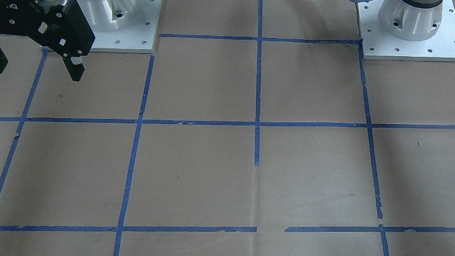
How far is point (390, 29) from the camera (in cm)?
110.1
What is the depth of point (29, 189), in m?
0.871
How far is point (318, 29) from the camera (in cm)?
110.6
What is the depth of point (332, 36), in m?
1.100
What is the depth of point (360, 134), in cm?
96.7
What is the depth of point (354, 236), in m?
0.856
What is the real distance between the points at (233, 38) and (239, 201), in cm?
42.9
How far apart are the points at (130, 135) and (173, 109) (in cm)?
10.5
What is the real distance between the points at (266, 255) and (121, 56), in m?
0.574
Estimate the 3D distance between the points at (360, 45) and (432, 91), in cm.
20.3
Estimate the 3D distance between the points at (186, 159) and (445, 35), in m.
0.683
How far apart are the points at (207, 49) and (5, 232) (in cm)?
56.0
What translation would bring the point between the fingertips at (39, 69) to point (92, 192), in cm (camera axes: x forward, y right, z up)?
33.6, -8.6, -16.8
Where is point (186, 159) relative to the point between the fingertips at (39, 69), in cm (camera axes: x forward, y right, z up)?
38.2, 8.4, -10.4
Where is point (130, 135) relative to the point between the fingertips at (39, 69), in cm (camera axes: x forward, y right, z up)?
40.8, -3.7, -5.4
